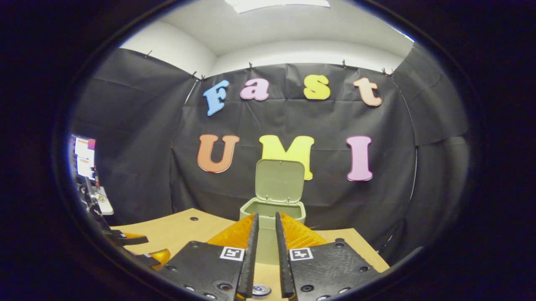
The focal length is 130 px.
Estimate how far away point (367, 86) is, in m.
0.650
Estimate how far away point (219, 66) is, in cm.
131.5
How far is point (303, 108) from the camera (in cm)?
84.0
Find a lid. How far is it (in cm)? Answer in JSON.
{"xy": [279, 174], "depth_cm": 52.1}
